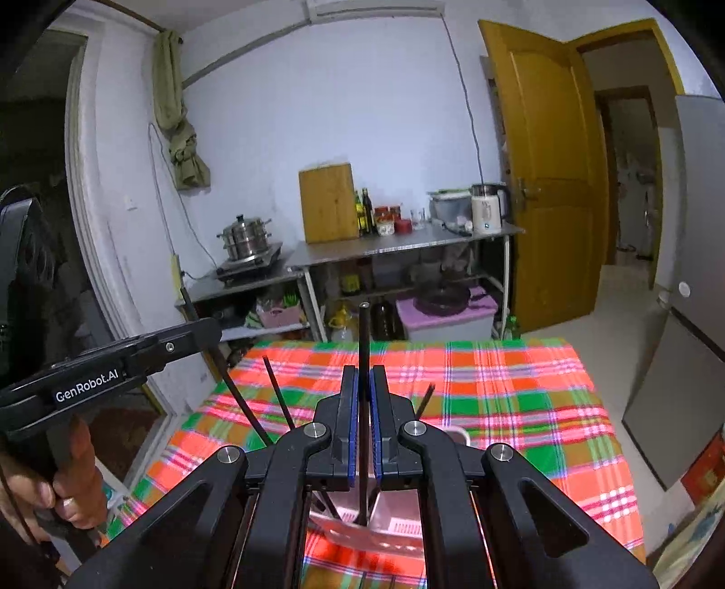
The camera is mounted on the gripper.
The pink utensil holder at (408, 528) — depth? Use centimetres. The camera is 23.7 centimeters from the pink utensil holder at (408, 528).
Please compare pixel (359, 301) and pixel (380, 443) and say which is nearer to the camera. pixel (380, 443)
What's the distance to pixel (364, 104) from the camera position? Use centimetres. Roughly 133.6 centimeters.
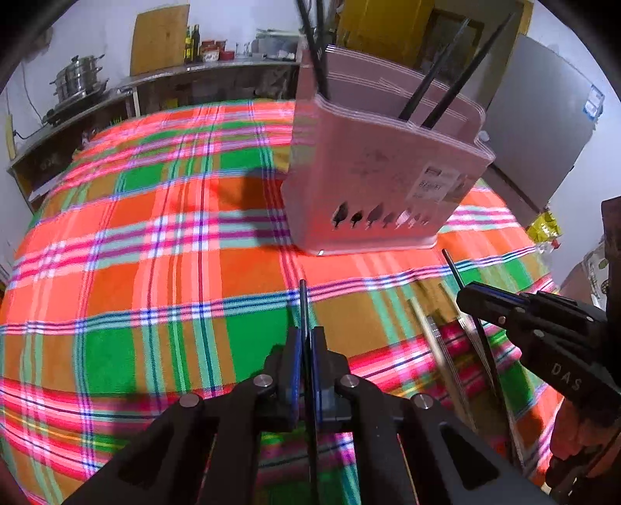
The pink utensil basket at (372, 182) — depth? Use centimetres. The camera is 13.9 centimeters from the pink utensil basket at (372, 182).
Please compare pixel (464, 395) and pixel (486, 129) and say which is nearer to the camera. pixel (464, 395)
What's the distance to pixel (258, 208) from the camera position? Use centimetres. Roughly 19.8 centimeters.
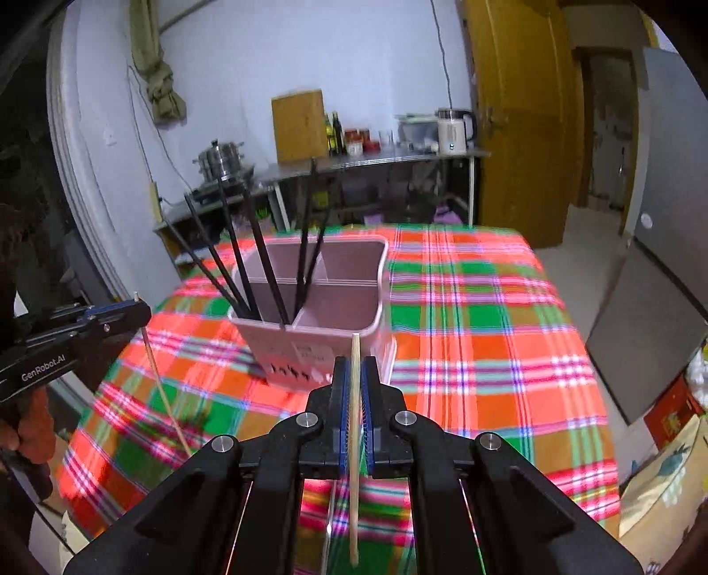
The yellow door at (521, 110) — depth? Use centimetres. The camera is 106.4 centimeters from the yellow door at (521, 110).
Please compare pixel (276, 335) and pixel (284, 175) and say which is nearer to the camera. pixel (276, 335)
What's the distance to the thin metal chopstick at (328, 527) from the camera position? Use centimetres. Roughly 17.3 centimeters.
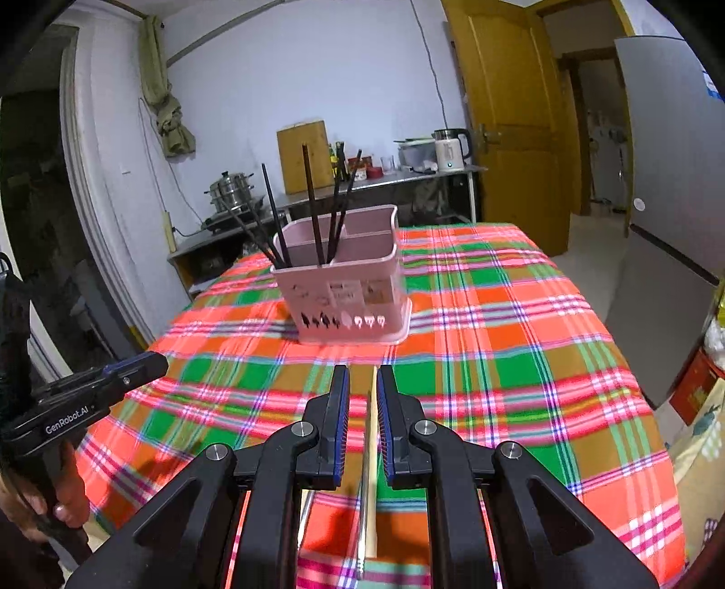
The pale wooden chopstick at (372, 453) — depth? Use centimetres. The camera is 21.2 centimeters from the pale wooden chopstick at (372, 453).
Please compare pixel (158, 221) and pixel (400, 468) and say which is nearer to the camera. pixel (400, 468)
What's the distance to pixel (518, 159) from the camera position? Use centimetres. Roughly 136.8 centimeters.
